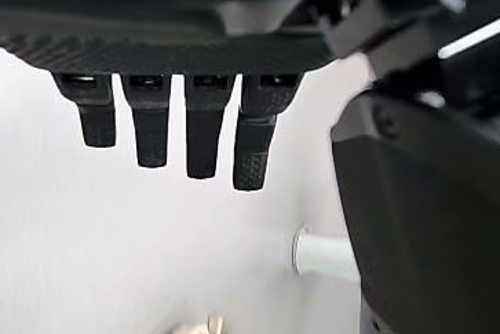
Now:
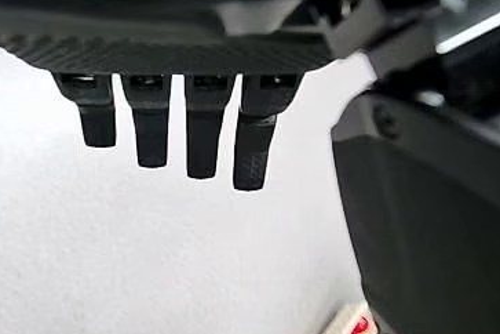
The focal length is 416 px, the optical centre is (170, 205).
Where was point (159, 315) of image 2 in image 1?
out of view
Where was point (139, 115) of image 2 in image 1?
on the gripper
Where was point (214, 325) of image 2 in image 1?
[32, 320]
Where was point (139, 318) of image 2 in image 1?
out of view
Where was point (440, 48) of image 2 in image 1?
on the gripper
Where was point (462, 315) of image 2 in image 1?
on the gripper
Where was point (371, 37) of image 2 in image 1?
on the gripper
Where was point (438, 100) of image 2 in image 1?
on the gripper
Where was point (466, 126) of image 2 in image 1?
on the gripper
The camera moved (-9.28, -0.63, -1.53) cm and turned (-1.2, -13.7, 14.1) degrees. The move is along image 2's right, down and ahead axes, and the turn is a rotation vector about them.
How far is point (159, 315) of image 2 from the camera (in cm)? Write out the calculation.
Match in image 1: out of view, so can't triangulate
Depth ≈ 72.1 cm
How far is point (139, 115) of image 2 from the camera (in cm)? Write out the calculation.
Match in image 1: it moves with the camera, so can't triangulate
Depth ≈ 15.1 cm
